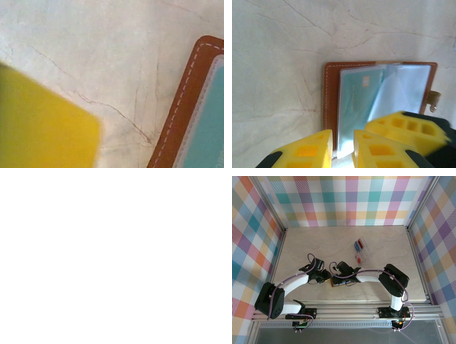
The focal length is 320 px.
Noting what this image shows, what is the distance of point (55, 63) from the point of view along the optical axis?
0.167m

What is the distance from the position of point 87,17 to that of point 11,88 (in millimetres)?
111

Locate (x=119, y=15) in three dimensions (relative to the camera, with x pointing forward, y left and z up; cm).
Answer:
(14.7, -0.4, 3.0)

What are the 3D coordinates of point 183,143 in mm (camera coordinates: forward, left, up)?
(112, -26, -21)

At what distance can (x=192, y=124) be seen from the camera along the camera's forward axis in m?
0.111

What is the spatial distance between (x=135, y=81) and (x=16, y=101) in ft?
0.286

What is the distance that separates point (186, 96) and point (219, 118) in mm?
17

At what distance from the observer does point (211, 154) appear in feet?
0.338

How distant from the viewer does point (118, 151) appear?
0.136 meters

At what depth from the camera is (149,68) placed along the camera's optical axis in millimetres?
133

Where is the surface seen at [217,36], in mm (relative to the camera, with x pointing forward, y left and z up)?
(118, -39, 18)

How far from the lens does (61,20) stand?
0.555 feet

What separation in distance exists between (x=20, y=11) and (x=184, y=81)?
0.110 metres

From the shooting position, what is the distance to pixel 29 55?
7.08 inches

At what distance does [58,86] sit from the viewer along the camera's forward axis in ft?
0.536

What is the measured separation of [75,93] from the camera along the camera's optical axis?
0.513 ft

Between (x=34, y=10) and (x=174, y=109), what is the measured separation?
0.100m
